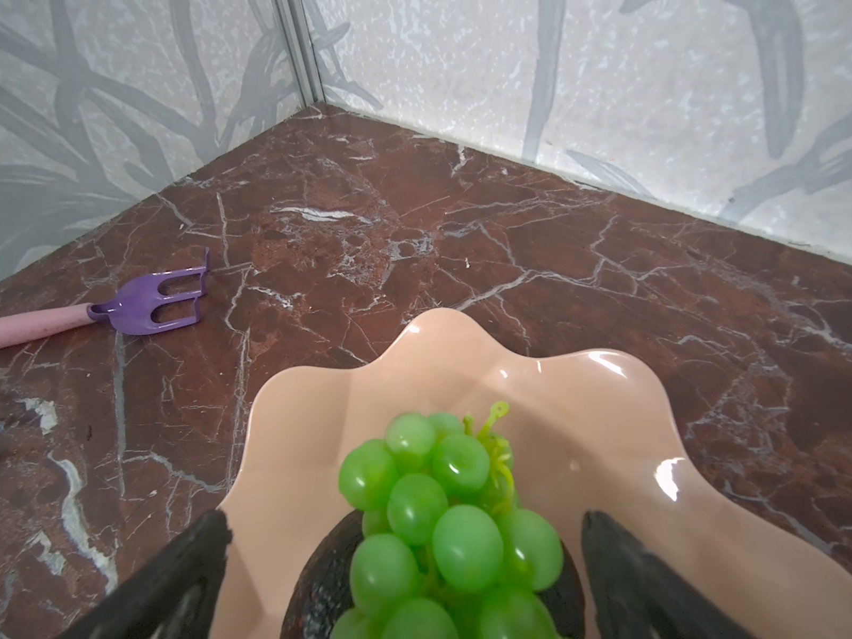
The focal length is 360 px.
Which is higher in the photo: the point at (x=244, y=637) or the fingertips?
the fingertips

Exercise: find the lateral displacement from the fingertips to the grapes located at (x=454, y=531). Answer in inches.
0.6 inches to the right

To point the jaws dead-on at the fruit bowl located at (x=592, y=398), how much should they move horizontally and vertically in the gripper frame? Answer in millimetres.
98 millimetres to the right; 25 millimetres down

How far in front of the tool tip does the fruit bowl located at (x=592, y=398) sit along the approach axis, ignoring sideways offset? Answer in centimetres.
8.1 centimetres

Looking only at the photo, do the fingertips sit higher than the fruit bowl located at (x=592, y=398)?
no

